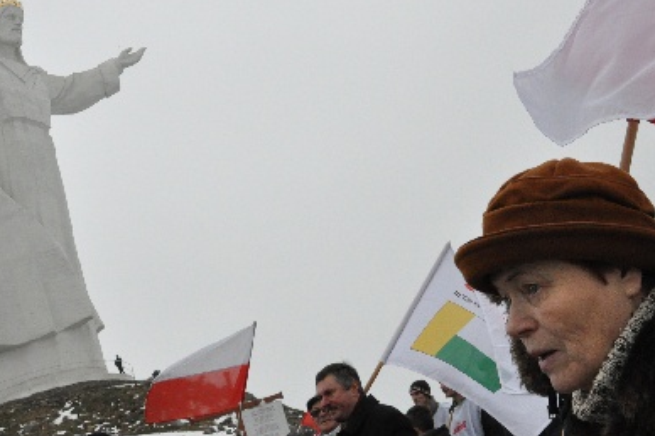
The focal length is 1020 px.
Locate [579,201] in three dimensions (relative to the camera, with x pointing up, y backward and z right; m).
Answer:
(0.03, -1.99, 0.49)

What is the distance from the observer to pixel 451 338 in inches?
225

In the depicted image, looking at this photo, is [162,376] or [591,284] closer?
[591,284]

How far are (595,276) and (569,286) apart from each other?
0.05 metres

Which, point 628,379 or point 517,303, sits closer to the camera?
point 628,379

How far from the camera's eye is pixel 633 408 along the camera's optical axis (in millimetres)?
1705

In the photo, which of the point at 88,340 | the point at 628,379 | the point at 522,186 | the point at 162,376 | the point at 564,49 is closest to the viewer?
the point at 628,379

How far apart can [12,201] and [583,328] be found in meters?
23.3

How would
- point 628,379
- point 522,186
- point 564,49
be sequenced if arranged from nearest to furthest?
point 628,379, point 522,186, point 564,49

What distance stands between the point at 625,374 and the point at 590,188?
0.42 m

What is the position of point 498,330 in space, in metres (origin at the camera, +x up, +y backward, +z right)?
(-0.56, -5.13, 0.85)

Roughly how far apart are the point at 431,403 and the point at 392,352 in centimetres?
358

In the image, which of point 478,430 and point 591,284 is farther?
point 478,430

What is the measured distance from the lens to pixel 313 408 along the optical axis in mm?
5701

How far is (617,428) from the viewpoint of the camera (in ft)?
5.96

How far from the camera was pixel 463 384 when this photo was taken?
5.53m

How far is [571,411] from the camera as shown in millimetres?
2355

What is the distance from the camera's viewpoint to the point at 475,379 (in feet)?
18.3

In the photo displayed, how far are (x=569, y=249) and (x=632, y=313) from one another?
0.59 feet

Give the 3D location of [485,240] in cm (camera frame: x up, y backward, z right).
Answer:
(-5, -208, 32)

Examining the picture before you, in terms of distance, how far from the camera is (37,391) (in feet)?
74.2

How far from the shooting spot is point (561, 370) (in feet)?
6.59

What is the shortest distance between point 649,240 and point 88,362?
22.5 metres
